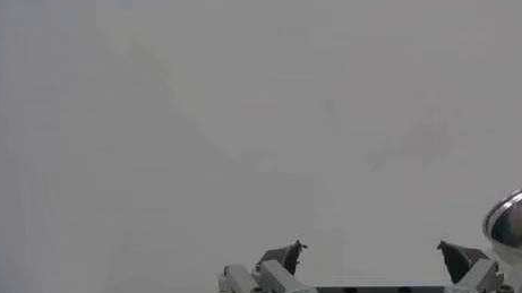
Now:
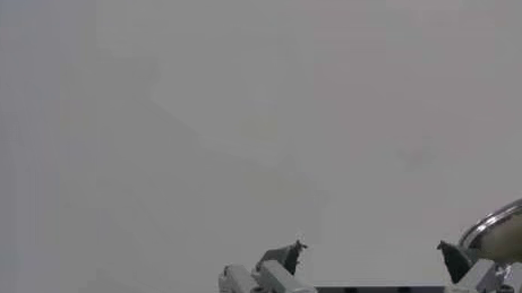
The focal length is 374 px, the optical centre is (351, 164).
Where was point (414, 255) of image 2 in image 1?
[436, 236]
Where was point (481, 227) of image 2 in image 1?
[508, 204]
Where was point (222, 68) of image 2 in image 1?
[242, 51]
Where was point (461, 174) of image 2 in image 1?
[483, 155]
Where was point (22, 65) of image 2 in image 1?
[48, 53]
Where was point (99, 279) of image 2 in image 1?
[128, 262]
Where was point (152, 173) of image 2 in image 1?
[176, 157]
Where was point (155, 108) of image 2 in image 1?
[177, 92]
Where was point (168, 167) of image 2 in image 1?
[191, 152]
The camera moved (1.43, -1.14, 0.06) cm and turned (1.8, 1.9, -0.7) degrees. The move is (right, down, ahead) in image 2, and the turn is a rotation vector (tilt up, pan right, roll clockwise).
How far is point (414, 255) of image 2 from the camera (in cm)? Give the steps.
In image 1: (436, 236)
Lens distortion: small
Without the rotation = (436, 236) rotated by (-1.8, -1.9, 0.7) degrees = (423, 249)
Disparity in x = 423 − 414 = 9 px, too small to triangulate
Estimated depth ≈ 66.9 cm
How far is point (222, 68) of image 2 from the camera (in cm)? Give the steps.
In image 1: (242, 51)
Lens distortion: small
Without the rotation = (242, 51) rotated by (-1.8, -1.9, 0.7) degrees = (231, 61)
Disparity in x = 231 − 222 = 9 px, too small to triangulate
Estimated depth ≈ 62.4 cm
